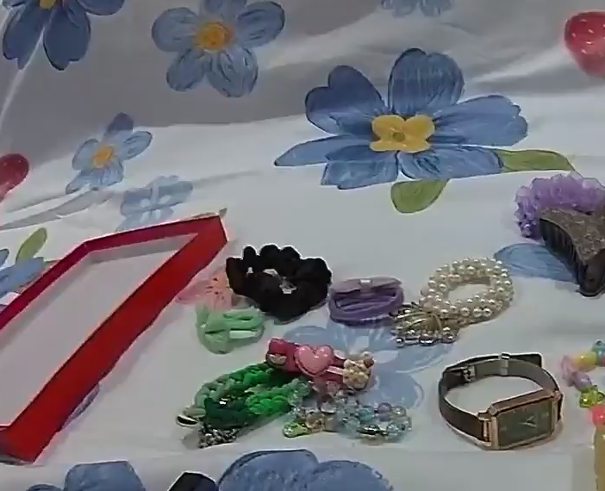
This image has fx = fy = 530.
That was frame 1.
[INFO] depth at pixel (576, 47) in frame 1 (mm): 568
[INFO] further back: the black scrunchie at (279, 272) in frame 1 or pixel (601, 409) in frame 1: black scrunchie at (279, 272) in frame 1
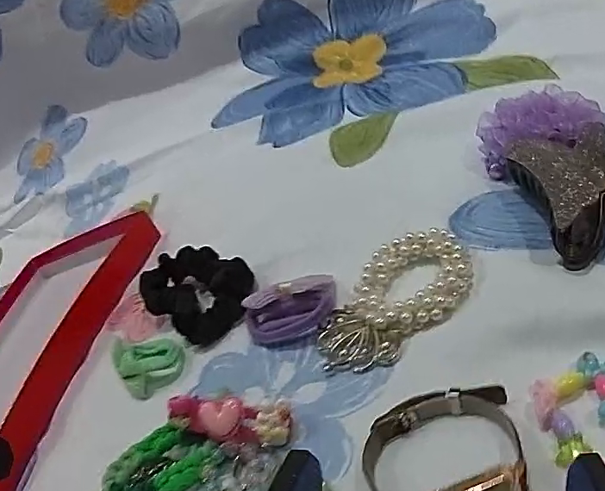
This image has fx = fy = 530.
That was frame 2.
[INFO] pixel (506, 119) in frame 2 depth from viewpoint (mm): 305
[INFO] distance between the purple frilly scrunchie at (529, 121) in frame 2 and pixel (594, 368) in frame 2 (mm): 170
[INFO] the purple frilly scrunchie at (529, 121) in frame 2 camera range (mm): 289
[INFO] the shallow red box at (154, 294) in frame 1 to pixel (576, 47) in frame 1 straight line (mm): 553
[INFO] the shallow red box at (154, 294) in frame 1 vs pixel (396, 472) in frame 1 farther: shallow red box at (154, 294) in frame 1
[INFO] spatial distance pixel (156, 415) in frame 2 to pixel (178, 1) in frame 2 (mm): 482
